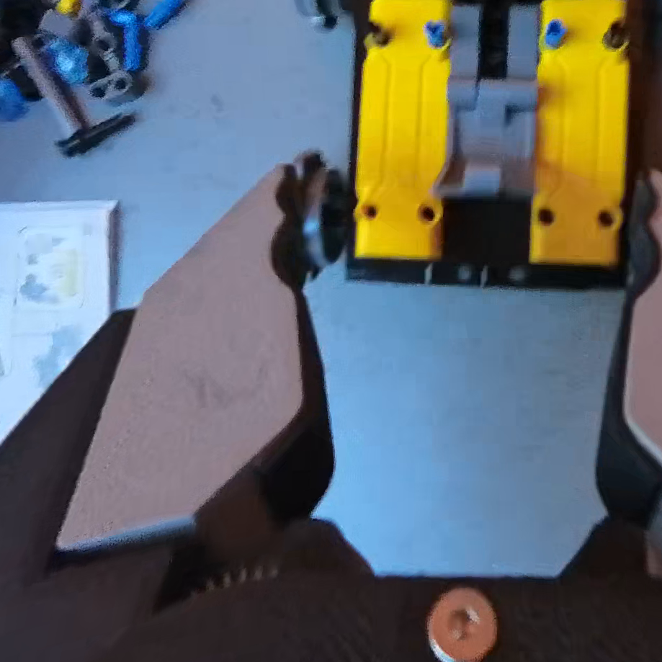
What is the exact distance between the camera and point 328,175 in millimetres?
157

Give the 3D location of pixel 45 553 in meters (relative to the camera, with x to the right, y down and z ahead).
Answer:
(-0.027, 0.021, 0.072)

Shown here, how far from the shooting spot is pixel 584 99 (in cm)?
13.5

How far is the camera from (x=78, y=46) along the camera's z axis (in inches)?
8.56

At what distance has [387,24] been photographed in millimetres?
146

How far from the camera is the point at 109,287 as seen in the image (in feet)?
0.75

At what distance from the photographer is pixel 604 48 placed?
0.13 m

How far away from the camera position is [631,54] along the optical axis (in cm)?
14.2

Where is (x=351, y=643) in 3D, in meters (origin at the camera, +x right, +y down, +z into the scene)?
(0.003, 0.025, 0.055)

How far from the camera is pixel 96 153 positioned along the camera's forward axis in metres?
0.23

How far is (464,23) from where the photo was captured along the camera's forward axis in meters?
0.14

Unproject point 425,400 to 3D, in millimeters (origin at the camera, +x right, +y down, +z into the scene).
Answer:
(34, 21, 201)
